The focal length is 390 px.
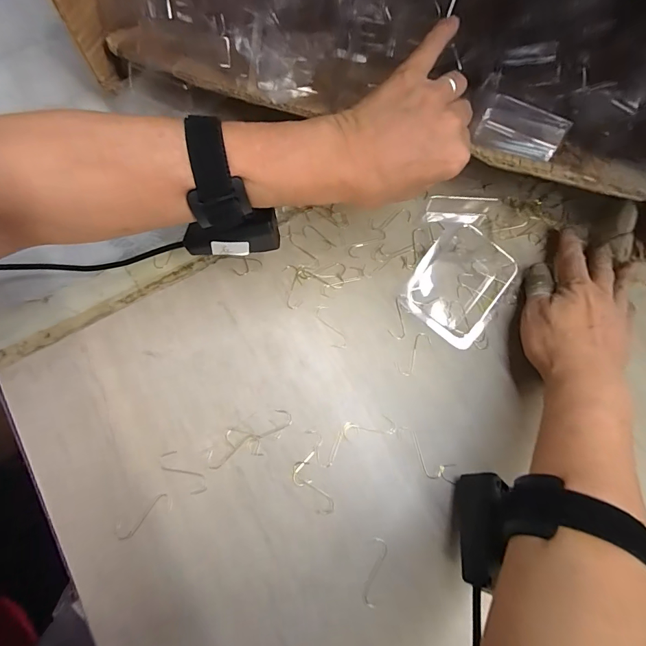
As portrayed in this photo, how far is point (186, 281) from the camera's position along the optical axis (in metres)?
0.34

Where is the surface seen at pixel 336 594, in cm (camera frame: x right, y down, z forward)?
(0.8, 18.5, 26.2)

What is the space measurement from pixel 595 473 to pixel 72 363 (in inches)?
14.38

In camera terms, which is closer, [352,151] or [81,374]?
[352,151]

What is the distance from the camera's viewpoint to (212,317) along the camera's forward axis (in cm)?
32.7

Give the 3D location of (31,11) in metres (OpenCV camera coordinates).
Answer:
(-0.330, -0.352, 0.416)

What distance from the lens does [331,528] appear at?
0.28 m

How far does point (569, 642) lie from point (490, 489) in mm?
107

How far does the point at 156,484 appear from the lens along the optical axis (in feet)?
0.91

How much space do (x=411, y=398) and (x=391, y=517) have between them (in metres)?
0.09

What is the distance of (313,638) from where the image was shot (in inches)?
10.01

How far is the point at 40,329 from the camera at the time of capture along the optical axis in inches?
12.16

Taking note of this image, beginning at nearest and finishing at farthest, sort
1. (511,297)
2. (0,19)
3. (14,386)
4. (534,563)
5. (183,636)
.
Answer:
(534,563)
(183,636)
(14,386)
(511,297)
(0,19)

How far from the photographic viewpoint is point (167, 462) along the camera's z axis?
0.28m

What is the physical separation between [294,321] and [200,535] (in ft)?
0.58

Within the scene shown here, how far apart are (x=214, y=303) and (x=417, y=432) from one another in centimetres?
19.9

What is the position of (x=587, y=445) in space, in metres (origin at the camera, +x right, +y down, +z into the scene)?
(0.150, 0.070, 0.230)

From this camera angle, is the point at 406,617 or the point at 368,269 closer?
the point at 406,617

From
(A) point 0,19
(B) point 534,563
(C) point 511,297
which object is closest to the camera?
(B) point 534,563

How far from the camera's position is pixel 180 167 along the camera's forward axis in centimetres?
21.8

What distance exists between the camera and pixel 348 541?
277 mm

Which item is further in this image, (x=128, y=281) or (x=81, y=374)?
(x=128, y=281)

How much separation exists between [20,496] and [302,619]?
392 mm
